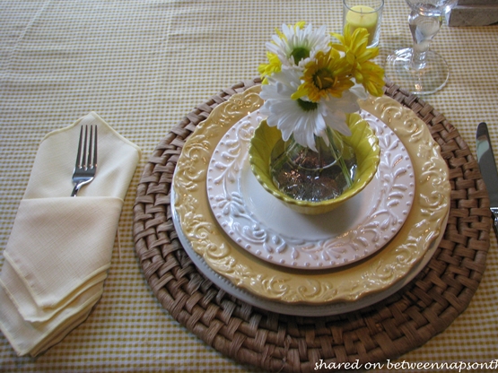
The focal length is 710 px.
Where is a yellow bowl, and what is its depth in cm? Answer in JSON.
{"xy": [354, 140], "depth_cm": 73.2}
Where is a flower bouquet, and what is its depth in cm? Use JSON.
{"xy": [318, 112], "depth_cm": 63.0}
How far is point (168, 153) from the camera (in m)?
0.807
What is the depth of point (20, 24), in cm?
102.7
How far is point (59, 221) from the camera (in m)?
0.747
